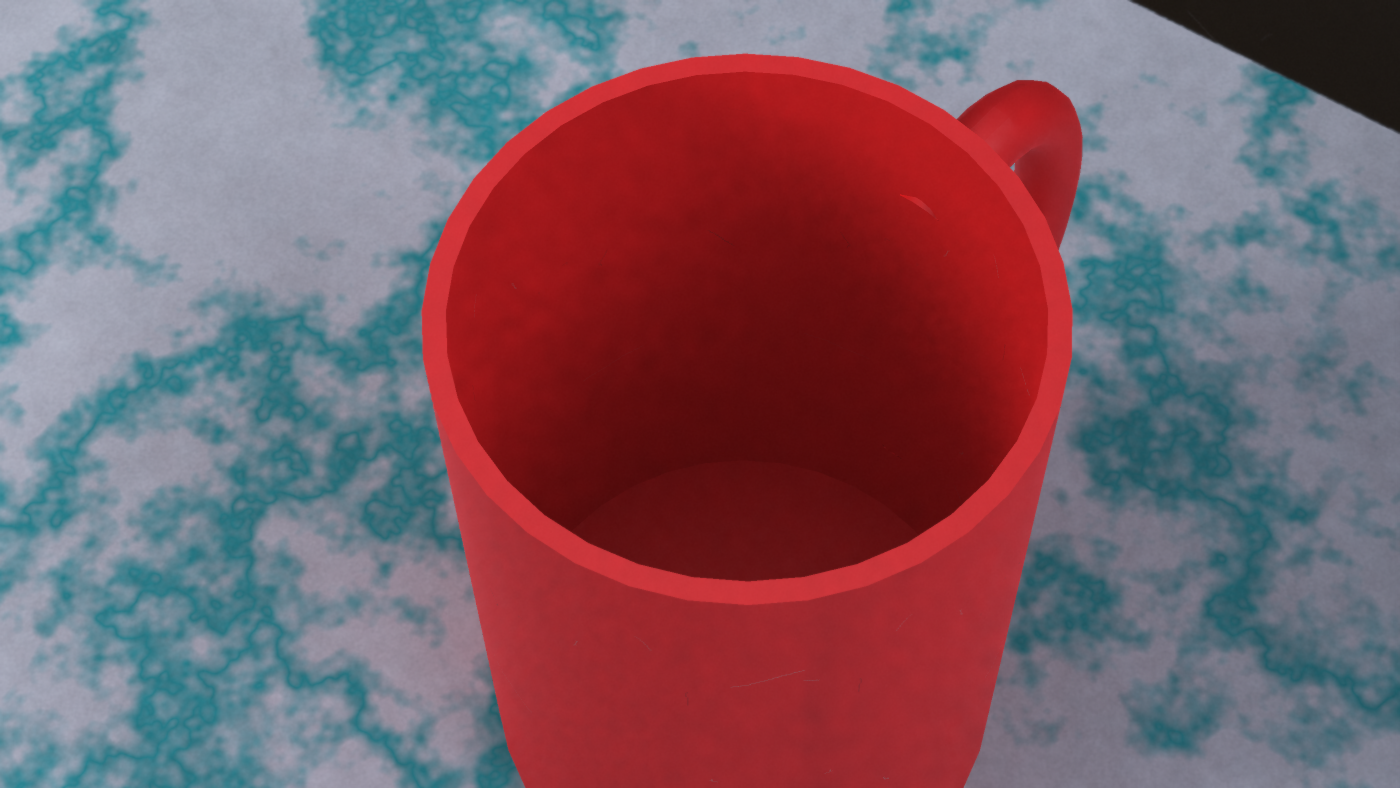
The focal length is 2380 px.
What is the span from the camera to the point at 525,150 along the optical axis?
0.306 m

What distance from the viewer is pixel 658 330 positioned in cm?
36.2

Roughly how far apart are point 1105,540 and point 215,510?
150mm

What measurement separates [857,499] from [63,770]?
0.136m

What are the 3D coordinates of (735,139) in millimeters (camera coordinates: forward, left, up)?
(324, -5, 35)

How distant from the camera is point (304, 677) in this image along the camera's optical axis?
0.388 metres

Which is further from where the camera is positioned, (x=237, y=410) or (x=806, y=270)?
(x=237, y=410)

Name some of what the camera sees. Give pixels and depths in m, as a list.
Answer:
- mug [753, 419]: 0.390 m

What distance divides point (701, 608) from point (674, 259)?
3.36 inches

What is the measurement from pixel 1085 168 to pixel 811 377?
9.0 centimetres

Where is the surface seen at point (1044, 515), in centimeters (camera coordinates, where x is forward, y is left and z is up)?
(40.1, -5.8, -2.1)

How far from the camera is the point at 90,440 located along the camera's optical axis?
41.1cm

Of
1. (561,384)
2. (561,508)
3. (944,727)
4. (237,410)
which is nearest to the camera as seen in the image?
(944,727)

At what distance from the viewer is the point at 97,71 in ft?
1.482

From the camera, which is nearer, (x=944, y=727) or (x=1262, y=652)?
(x=944, y=727)

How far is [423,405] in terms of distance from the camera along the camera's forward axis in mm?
413

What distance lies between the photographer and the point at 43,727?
1.259ft

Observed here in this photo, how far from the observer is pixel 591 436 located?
14.86 inches
